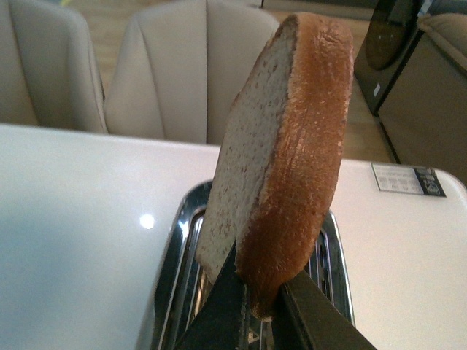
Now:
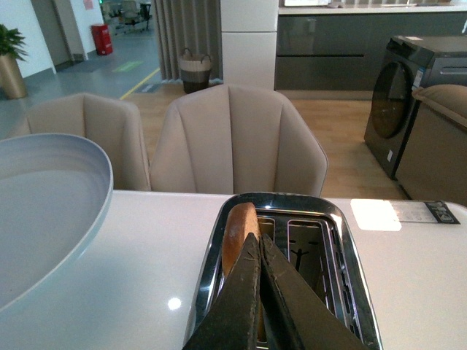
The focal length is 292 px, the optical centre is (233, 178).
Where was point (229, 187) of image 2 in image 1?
[202, 127]
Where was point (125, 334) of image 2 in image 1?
[70, 325]
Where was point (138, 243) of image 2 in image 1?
[88, 206]
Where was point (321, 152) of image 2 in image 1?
hidden
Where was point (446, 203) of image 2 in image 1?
[436, 172]
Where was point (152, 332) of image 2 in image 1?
[102, 322]
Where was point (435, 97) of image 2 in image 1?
[441, 29]
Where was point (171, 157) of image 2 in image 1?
[131, 91]
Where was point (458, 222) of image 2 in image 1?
[444, 195]
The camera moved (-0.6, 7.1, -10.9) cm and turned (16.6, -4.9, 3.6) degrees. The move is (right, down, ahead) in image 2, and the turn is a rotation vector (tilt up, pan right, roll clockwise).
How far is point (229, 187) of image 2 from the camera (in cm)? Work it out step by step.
Match in image 1: (202, 127)
Lens distortion: small
Without the rotation = (202, 127) rotated by (-16.6, 4.9, -3.6) degrees = (227, 214)
Disparity in y = 214 − 187 = 27 px
Pixels from centre = 214 − 178 = 36 px
Depth = (focal length × move down − pixels from centre × move ahead) ÷ disparity = (292 × 7.1 − 36 × (-10.9)) ÷ 27 = (2073.2 − (-392.4)) ÷ 27 = 2465.6 ÷ 27 = 91.3 cm
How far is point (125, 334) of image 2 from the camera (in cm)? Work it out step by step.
Match in image 1: (70, 325)
Lens distortion: small
Without the rotation = (70, 325) rotated by (-16.6, 4.9, -3.6) degrees = (83, 454)
Disparity in y = 454 − 334 = 120 px
Pixels from centre = 454 − 178 = 276 px
Depth = (focal length × move down − pixels from centre × move ahead) ÷ disparity = (292 × 7.1 − 276 × (-10.9)) ÷ 120 = (2073.2 − (-3008.4)) ÷ 120 = 5081.6 ÷ 120 = 42.3 cm
